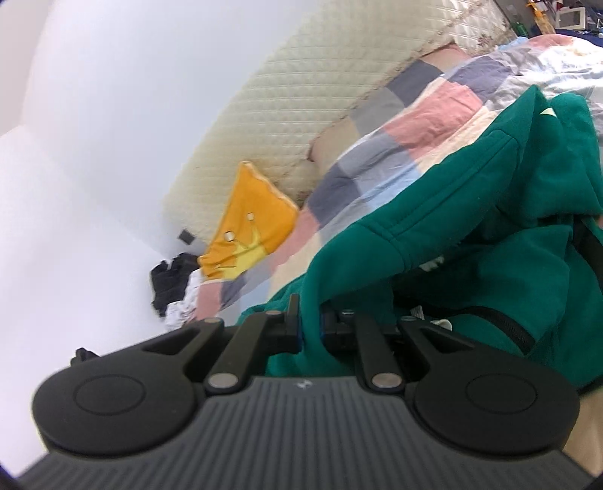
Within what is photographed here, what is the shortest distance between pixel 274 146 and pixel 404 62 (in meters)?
0.599

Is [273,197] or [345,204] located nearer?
[345,204]

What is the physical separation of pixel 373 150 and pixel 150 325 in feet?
4.941

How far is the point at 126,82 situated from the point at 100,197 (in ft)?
2.609

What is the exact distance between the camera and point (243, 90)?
3.195 ft

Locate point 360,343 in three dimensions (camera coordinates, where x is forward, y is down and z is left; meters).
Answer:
(0.073, 0.031, -0.016)

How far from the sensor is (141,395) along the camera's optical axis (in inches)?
1.76

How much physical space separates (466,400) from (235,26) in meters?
1.250

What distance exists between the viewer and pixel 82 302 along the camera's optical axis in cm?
113.3

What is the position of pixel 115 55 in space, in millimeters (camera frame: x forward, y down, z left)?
(919, -883, 942)

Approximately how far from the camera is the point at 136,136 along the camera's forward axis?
47.23 inches

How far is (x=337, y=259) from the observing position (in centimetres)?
12.1

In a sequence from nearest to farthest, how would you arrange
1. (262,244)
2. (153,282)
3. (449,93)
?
1. (449,93)
2. (262,244)
3. (153,282)

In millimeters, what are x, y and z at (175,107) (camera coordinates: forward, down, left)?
(1108, -589, 609)

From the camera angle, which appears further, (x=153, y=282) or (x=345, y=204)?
(x=153, y=282)

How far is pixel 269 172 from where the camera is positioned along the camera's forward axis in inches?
44.70

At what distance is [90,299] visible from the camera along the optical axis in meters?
1.186

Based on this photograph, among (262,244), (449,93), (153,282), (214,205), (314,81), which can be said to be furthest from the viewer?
(153,282)

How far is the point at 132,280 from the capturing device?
1459mm

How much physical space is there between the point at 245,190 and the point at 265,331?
1.049m

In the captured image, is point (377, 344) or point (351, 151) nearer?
point (377, 344)

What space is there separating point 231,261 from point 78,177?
124.6 centimetres

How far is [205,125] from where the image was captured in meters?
1.144
